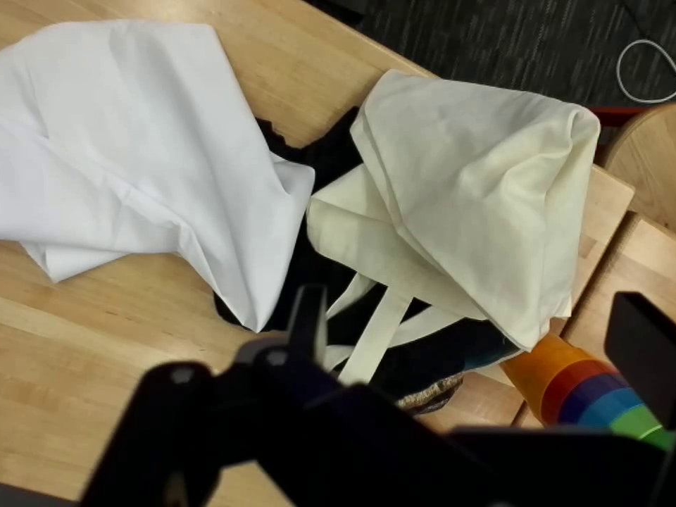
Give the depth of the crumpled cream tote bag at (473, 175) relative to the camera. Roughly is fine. Roughly 36 cm
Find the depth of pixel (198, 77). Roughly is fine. Roughly 50 cm
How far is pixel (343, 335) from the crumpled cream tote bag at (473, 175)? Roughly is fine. Roughly 18 cm
